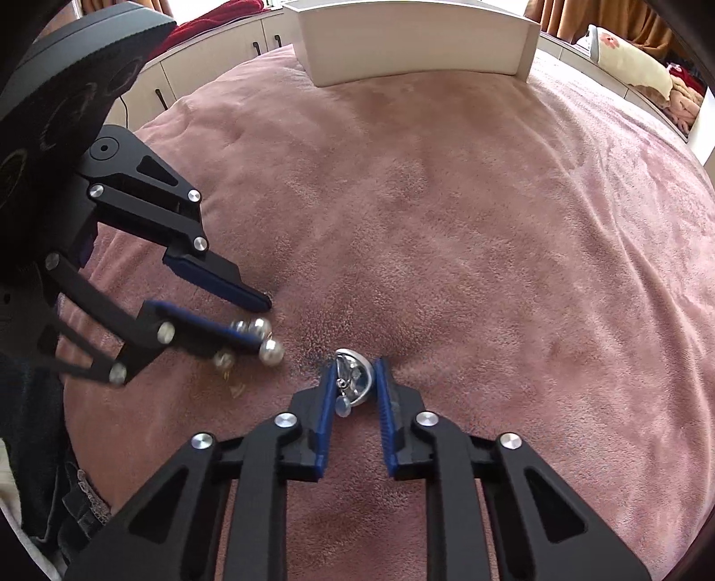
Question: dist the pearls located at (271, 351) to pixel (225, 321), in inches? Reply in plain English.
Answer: The real-world distance between the pearls located at (271, 351) and pixel (225, 321) is approximately 1.3 inches.

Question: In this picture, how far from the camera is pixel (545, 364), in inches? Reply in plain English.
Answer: The distance between the lens and pixel (545, 364) is 4.0 inches.

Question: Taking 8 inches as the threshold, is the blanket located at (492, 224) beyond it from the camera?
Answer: No

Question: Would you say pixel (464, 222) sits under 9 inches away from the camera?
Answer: Yes

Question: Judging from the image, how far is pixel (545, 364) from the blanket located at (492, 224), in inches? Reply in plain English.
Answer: The straight-line distance between pixel (545, 364) and the blanket located at (492, 224) is 3.1 inches.

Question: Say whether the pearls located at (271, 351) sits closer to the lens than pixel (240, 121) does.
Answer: Yes

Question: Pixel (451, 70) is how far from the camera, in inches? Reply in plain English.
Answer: By my estimate, pixel (451, 70) is 8.9 inches from the camera.

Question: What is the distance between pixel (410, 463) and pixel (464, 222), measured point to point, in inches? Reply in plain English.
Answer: Between pixel (410, 463) and pixel (464, 222), the distance is 4.8 inches.

